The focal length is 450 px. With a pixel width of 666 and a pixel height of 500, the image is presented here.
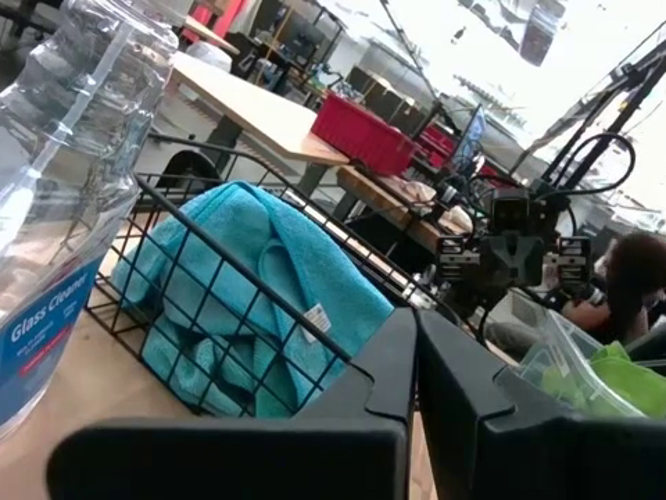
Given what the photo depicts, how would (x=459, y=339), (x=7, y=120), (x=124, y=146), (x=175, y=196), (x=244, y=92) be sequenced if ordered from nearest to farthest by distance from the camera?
1. (x=459, y=339)
2. (x=7, y=120)
3. (x=124, y=146)
4. (x=175, y=196)
5. (x=244, y=92)

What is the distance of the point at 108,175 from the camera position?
0.212 metres

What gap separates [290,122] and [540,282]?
1.639 m

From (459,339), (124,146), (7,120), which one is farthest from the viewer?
(124,146)

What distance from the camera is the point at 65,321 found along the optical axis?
0.241 meters

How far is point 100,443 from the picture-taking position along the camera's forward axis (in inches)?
1.43

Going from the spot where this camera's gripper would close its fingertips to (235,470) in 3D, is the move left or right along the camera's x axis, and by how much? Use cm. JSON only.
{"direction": "left", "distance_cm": 2.9}

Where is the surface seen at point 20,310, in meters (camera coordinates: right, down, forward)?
(-0.128, 0.025, 0.197)

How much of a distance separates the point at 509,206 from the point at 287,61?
17.176 feet

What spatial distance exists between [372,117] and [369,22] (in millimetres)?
3739

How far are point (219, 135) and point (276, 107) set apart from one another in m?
0.509

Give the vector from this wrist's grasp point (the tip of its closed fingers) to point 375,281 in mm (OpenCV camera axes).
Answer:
(51, 32, 637)

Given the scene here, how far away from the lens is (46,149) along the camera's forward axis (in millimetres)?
183

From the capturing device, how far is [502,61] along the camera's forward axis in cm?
481.1

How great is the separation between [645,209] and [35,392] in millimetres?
5474

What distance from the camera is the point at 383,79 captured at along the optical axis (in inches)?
204.04

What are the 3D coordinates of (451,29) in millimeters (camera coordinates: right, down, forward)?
(1341, -2478, 4945)

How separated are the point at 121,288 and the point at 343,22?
5.501 m

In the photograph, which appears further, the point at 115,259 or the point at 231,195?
the point at 115,259

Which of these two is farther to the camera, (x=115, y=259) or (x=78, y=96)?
(x=115, y=259)

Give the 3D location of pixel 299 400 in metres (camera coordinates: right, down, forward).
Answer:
(-0.023, 0.105, 0.315)

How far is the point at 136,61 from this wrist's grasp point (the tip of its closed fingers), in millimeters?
165

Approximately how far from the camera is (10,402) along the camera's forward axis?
8.90 inches

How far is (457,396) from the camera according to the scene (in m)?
0.069

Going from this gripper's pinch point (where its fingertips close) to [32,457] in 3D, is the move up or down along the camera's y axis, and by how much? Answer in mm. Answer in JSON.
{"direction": "down", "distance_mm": 86}

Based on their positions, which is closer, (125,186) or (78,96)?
(78,96)

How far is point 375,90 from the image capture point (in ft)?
17.042
